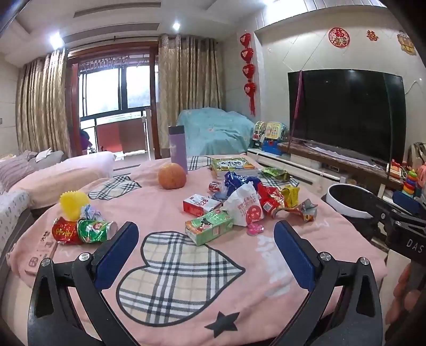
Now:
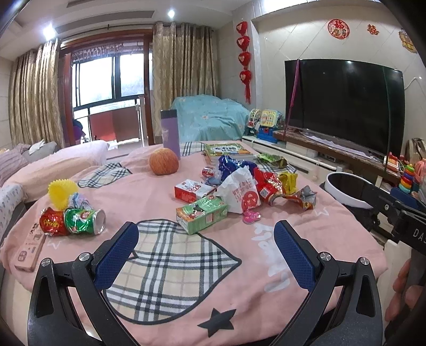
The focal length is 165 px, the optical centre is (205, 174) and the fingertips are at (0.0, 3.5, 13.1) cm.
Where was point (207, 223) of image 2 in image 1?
[214, 235]
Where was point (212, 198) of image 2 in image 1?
[219, 212]
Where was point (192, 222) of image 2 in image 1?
[200, 234]
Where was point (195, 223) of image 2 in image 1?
[203, 235]
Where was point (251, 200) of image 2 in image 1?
[255, 213]
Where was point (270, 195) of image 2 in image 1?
[273, 209]
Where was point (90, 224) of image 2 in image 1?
[103, 234]
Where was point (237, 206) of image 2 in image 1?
[242, 220]
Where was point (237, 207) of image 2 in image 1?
[242, 221]
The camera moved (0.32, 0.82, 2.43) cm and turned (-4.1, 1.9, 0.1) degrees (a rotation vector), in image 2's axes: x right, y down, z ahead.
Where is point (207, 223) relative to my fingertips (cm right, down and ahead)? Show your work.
Match in image 1: (214, 235)
Lens distortion: small
Without the rotation = (214, 235) rotated by (4.1, -1.9, -0.1) degrees = (208, 222)
Shift in x = 208 − 207 = 1 px, too small to triangulate
Depth ≈ 28.5 cm
Right of the camera ≈ 0.5 cm
Down from the camera ≈ 8.6 cm
Offset = (right, down, depth) − fingertips = (0.5, 8.6, 28.5) − (0.0, 3.5, 13.1) = (0.5, 5.1, 15.4) cm
Between the fingers? no
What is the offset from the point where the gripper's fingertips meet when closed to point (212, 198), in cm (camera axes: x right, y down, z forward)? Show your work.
Match in image 1: (219, 212)
Lens distortion: small
Without the rotation = (219, 212) rotated by (4.1, -1.9, -0.1) degrees = (213, 200)
Shift in y = 200 − 198 = 2 px, too small to triangulate
Depth ≈ 31.7 cm
Right of the camera ≈ 1.5 cm
Down from the camera ≈ 4.5 cm
Offset = (right, down, depth) − fingertips = (1.5, 4.5, 31.7) − (0.0, 3.5, 13.1) = (1.5, 1.0, 18.6) cm
Between the fingers? no
